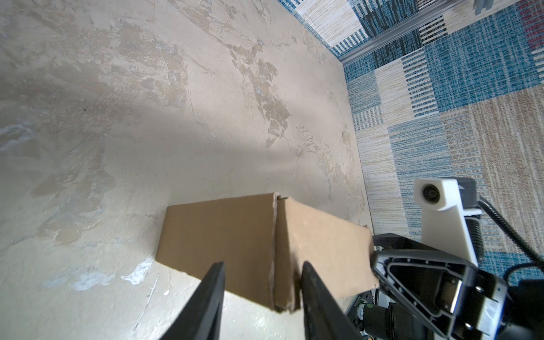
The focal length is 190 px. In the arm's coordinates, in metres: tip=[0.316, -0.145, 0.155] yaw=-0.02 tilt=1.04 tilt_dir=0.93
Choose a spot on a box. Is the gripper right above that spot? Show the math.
Box: pixel (261, 233)
Spot straight below the gripper: (259, 274)
Offset right in the image ≈ 0.002 m
Offset up in the image ≈ 0.018 m
Image right, in the arm's axes = (cos(yaw), sin(yaw)) = (cos(-0.02), sin(-0.02)) = (1.000, -0.020)
Image up, in the arm's axes = (-sin(yaw), cos(yaw)) = (0.020, 1.000)
Move = offset right × image right + offset up × image up = 0.002 × (1.000, -0.020) + 0.018 × (0.020, 1.000) = (0.002, 0.018) m
Goal = tip + move = (0.316, -0.145) + (0.002, 0.018) = (0.318, -0.127) m
Length of the move = √(0.002² + 0.018²) = 0.018 m
Lined up (within 0.02 m)? 0.018 < 0.02, so yes
